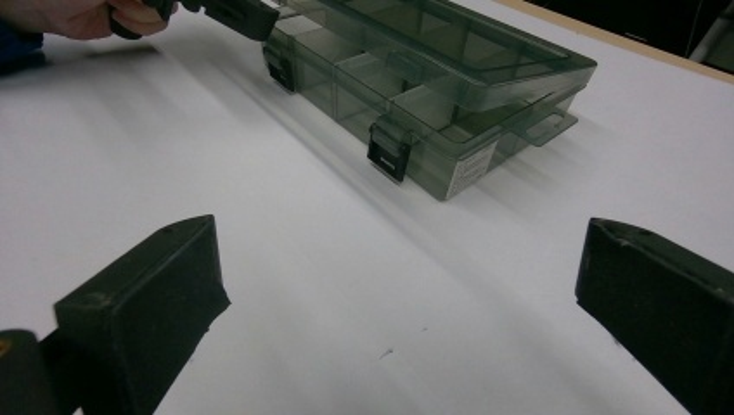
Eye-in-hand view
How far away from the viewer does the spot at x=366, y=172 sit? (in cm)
Roughly 22.1 centimeters.
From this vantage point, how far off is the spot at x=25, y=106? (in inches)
Roughly 9.8 inches.
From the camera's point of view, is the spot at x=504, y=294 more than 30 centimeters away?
No.
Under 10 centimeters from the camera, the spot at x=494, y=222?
No.
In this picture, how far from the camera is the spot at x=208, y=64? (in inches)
Roughly 11.8 inches.
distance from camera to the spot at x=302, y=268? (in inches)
Roughly 6.8 inches.
